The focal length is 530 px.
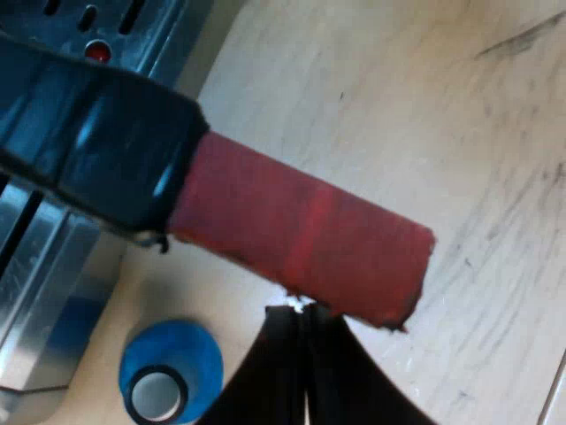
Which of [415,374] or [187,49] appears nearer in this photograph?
[187,49]

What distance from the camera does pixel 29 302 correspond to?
8.64 inches

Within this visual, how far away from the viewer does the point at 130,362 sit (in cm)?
25.8

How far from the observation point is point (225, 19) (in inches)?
10.98

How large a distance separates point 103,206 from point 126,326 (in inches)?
8.01

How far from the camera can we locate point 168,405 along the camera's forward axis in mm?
209

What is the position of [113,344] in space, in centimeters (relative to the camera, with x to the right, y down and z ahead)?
(-9.0, 6.0, 27.4)

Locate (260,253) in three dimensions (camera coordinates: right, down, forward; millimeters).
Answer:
(-5, 5, 95)

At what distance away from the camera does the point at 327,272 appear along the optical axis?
96 mm

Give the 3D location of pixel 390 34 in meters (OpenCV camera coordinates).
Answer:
(0.057, -0.109, 0.308)

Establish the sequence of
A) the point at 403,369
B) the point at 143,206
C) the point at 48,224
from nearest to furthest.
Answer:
the point at 143,206 < the point at 48,224 < the point at 403,369

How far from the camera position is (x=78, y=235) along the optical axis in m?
0.226

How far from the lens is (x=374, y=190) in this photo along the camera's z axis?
11.75 inches

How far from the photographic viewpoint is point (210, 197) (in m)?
0.094

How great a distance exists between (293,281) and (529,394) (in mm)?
254

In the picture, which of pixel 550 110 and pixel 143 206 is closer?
pixel 143 206

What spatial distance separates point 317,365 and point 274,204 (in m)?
0.029

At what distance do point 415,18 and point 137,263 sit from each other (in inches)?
8.16

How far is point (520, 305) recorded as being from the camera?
301 millimetres

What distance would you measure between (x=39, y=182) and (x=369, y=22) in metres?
0.259

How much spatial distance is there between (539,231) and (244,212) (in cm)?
26.0

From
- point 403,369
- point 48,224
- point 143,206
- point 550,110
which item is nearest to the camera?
point 143,206
